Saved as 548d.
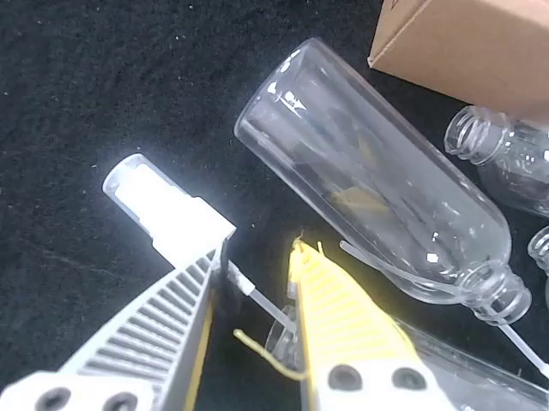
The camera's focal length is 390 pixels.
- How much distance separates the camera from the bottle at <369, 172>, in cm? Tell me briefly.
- Roughly 12cm.
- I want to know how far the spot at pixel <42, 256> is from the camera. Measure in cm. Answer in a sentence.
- It's roughly 13cm from the lens.
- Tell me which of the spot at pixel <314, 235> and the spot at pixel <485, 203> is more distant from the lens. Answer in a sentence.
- I'd go with the spot at pixel <314, 235>.
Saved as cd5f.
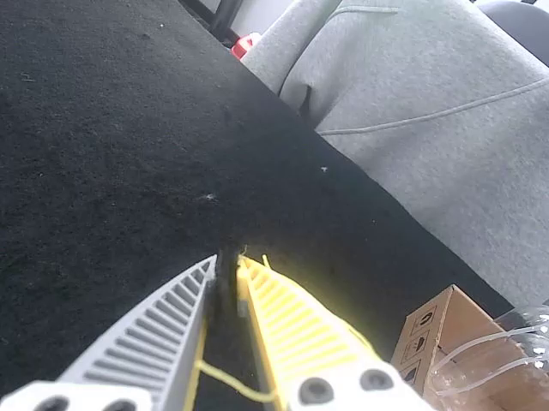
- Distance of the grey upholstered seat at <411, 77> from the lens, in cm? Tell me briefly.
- 48cm from the camera.
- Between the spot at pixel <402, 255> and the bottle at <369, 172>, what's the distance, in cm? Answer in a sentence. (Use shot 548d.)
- The distance is about 3cm.
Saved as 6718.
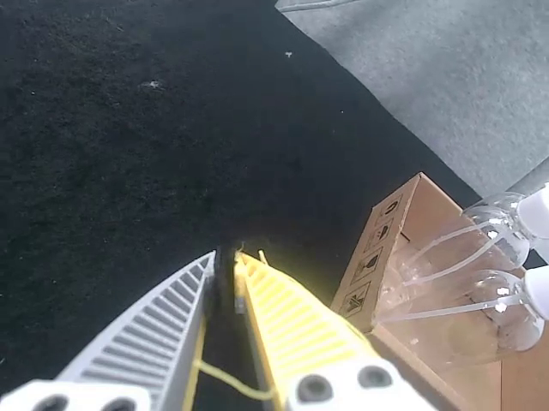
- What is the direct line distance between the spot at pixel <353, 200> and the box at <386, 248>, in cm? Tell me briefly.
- Just about 8cm.
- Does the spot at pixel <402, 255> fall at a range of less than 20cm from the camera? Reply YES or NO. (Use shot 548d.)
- YES
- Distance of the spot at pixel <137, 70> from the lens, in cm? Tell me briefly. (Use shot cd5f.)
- 36cm from the camera.
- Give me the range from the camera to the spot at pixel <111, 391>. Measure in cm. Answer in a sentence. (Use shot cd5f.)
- I'd estimate 7cm.
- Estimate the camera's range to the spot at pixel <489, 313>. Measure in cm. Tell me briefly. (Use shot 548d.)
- Maybe 13cm.
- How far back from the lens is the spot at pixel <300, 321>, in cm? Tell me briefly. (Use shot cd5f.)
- Somewhere near 10cm.
